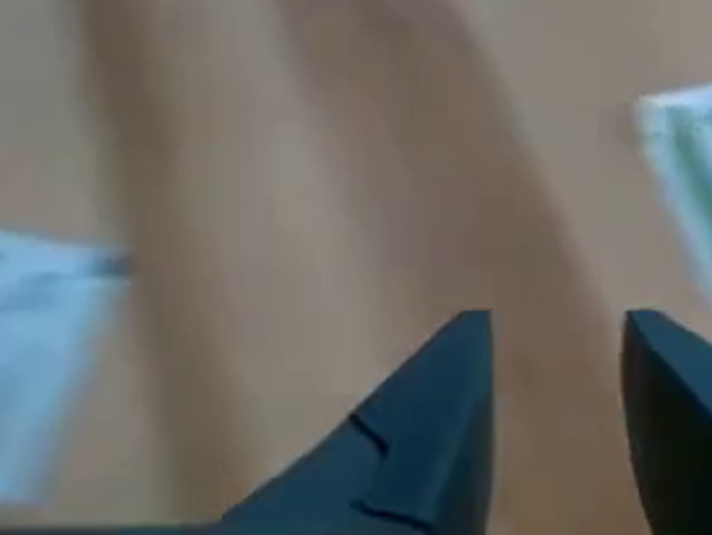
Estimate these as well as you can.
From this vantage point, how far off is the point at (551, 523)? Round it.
around 6 inches
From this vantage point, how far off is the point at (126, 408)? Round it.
around 7 inches
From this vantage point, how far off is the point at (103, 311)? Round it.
around 7 inches
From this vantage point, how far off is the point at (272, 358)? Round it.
around 7 inches
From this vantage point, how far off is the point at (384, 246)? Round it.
around 7 inches
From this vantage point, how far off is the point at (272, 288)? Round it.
around 7 inches
